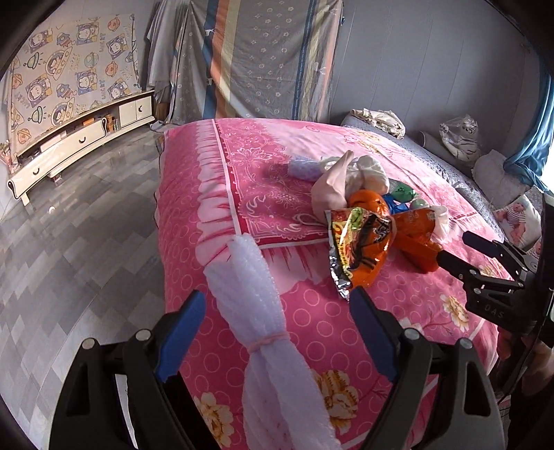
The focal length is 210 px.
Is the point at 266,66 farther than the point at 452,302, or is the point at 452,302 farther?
the point at 266,66

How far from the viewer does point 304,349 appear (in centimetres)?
13.5

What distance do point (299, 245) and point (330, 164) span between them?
0.405ft

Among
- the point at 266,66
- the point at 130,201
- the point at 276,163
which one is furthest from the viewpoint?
the point at 266,66

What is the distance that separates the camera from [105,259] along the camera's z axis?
2.423 ft

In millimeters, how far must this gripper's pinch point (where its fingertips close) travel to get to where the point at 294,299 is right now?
41

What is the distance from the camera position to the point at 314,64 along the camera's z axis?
131.3 centimetres

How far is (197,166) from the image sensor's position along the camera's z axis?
0.300 m

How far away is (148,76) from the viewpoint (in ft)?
5.364

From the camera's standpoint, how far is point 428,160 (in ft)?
3.919

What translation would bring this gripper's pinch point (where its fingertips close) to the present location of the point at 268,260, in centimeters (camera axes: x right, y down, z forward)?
(-0.8, -1.2, 5.9)

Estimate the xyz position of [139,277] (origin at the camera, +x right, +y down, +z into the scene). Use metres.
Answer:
(-0.565, 0.171, 0.728)

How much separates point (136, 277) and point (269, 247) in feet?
2.591

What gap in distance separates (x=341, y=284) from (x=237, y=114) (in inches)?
80.98

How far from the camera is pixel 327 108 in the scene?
166.4cm

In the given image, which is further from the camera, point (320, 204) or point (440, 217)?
point (440, 217)

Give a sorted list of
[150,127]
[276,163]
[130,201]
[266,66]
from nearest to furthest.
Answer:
[276,163] → [130,201] → [266,66] → [150,127]

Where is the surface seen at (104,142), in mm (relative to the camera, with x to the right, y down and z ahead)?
(-1758, -941, 1476)

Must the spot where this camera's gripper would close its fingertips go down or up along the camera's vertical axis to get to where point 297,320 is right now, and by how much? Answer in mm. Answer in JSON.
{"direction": "down", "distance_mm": 30}

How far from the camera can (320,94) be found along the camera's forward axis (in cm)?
150.0

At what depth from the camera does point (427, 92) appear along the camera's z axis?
1411 millimetres

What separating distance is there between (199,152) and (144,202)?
947mm

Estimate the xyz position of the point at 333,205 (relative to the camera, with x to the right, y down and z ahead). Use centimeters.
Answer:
(6.0, -3.1, 22.0)

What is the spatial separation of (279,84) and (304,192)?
175.3 cm

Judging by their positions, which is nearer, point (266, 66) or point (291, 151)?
point (291, 151)

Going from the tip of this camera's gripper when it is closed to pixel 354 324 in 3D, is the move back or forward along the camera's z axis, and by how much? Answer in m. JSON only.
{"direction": "forward", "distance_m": 0.022}

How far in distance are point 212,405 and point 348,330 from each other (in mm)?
118
